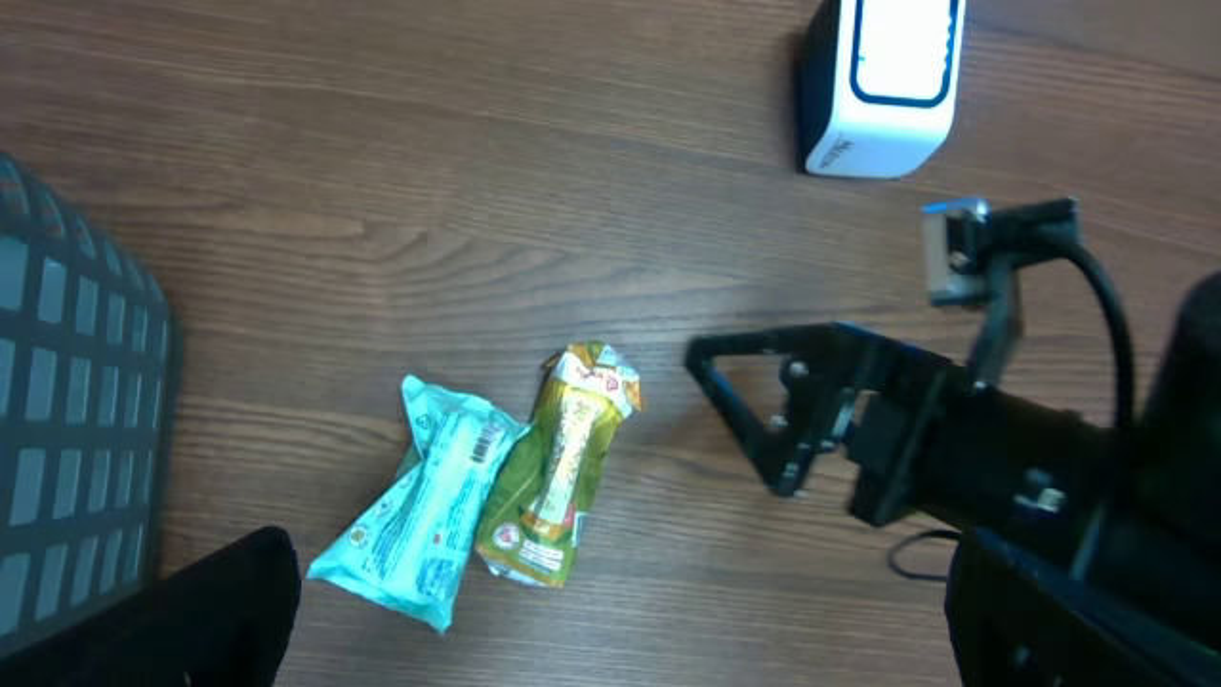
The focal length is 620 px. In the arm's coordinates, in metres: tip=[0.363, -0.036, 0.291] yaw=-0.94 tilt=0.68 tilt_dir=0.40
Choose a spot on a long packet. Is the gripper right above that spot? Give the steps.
Long packet: pixel (540, 502)
Where the gripper would land: (522, 496)
Error right in the picture ≈ 0.010 m
Error up in the picture ≈ -0.003 m
Picture right, in the arm's axes = (cos(yaw), sin(yaw)) = (cos(-0.94), sin(-0.94)) = (0.590, -0.808)
Picture up, in the arm's axes = (-sin(yaw), cos(yaw)) = (0.808, 0.590)
Move = error right * picture right + error up * picture up = 0.010 * (0.590, -0.808) + (-0.003) * (0.808, 0.590) = (0.003, -0.010) m
Goal = tip + move = (0.363, -0.036) + (0.003, -0.010) = (0.366, -0.046) m
Length of the move = sqrt(0.003^2 + (-0.010)^2) = 0.010 m
Lined up (within 0.02 m)? 0.010 < 0.02, so yes
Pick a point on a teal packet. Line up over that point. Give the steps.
Teal packet: pixel (395, 560)
Where the gripper would land: (522, 496)
Error right in the picture ≈ -0.067 m
Error up in the picture ≈ -0.034 m
Picture right, in the arm's axes = (cos(yaw), sin(yaw)) = (cos(-0.94), sin(-0.94)) = (0.590, -0.808)
Picture up, in the arm's axes = (-sin(yaw), cos(yaw)) = (0.808, 0.590)
Move = error right * picture right + error up * picture up = -0.067 * (0.590, -0.808) + (-0.034) * (0.808, 0.590) = (-0.067, 0.034) m
Goal = tip + move = (0.363, -0.036) + (-0.067, 0.034) = (0.296, -0.002) m
Length of the move = sqrt((-0.067)^2 + 0.034^2) = 0.075 m
Lined up before the move (within 0.02 m)? 0.075 >= 0.02, so no
